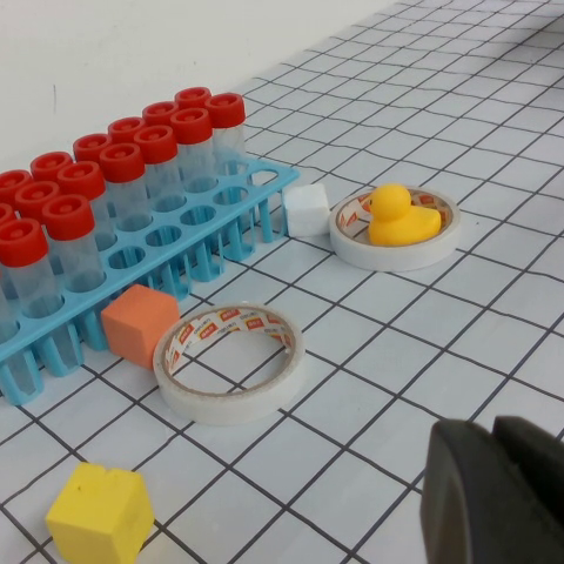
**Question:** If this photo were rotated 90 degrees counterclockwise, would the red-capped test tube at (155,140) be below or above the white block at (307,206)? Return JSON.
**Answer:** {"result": "below"}

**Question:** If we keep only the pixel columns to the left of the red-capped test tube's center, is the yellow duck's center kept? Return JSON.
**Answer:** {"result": "no"}

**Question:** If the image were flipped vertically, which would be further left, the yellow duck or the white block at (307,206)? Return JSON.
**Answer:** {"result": "the white block"}

